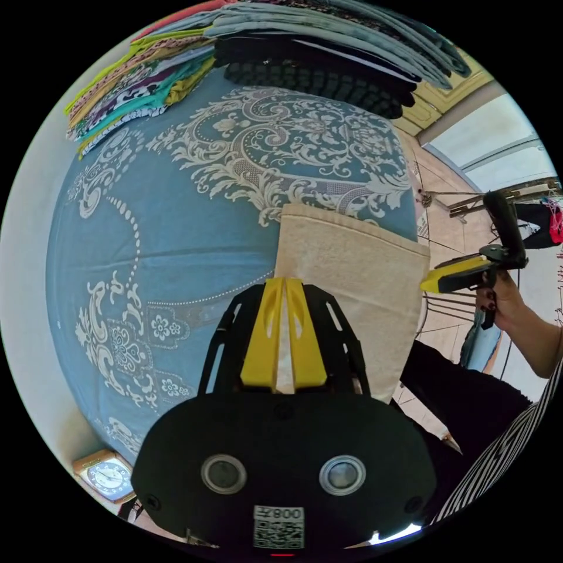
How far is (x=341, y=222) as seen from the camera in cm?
21.5

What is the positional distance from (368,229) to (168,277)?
30.5cm

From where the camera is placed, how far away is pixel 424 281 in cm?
22.3

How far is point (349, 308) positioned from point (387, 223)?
0.151 meters

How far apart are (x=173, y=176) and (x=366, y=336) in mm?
400

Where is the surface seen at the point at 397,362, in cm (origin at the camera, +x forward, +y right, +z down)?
(23.7, 20.3, 13.9)

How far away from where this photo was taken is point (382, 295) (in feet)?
0.740

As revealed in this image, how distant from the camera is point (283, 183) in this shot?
212 mm

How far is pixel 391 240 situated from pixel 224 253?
25.0 cm

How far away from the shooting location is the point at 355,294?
0.750 ft

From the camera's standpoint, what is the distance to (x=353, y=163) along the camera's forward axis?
0.705 ft

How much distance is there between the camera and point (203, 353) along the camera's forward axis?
22.1cm

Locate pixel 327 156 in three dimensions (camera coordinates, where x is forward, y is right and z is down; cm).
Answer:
(21.2, 6.7, -20.8)

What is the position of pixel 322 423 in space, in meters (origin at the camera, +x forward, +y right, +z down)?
(0.042, 0.012, 0.045)

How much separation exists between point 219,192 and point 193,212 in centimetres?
4.8

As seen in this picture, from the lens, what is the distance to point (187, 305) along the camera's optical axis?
0.213 m

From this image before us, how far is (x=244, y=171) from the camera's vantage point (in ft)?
0.673

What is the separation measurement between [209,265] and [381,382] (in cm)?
35.7
